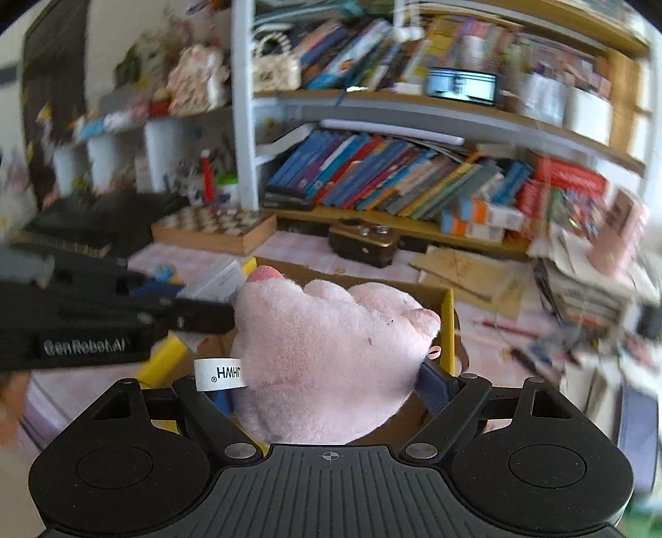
Is the camera more than 0.05m away from the pink plush toy at (327, 352)? Answer yes or no.
=> yes
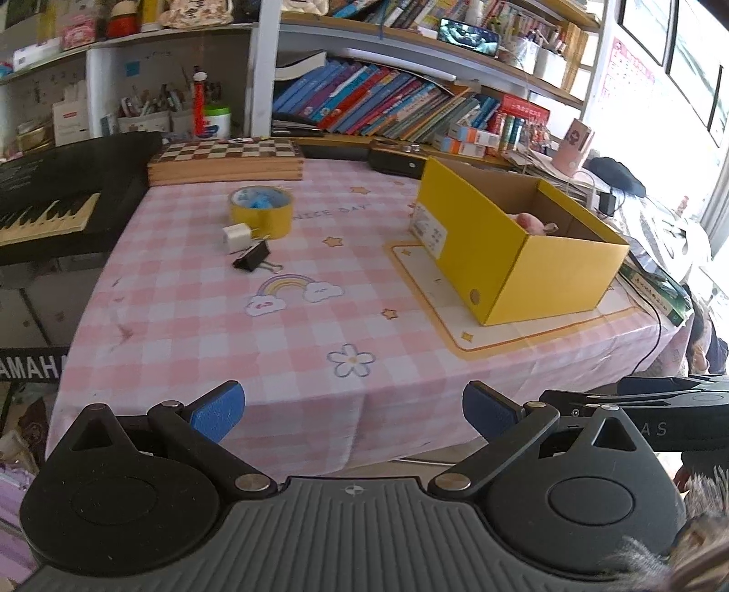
Is the camera more than 0.2m away from the black binder clip at (251, 262)? Answer yes or no.
=> yes
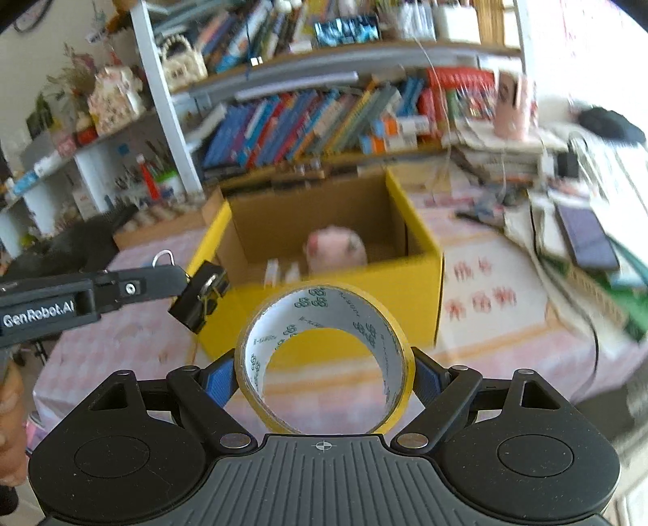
Is the camera more than 0.2m away from the black binder clip at (199, 296)? Answer yes or no.
=> no
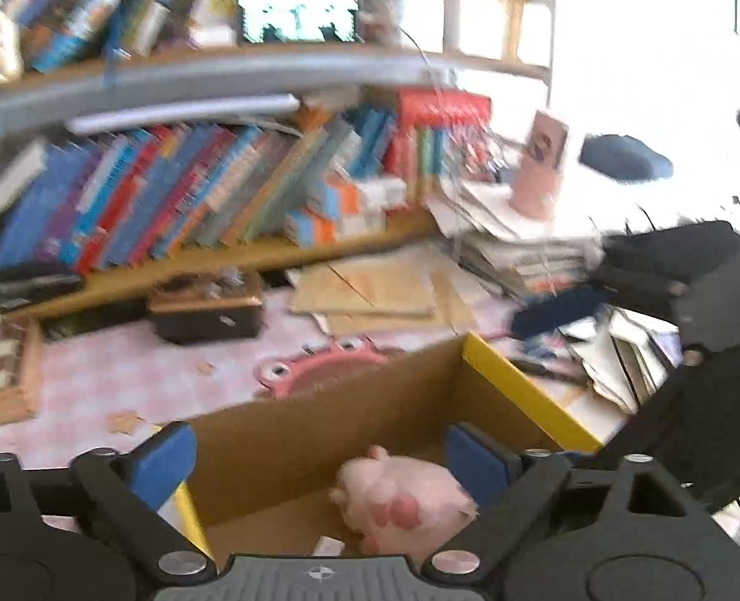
Is the camera more than 0.1m away from the cardboard box at (311, 433)? Answer yes or no.
=> yes
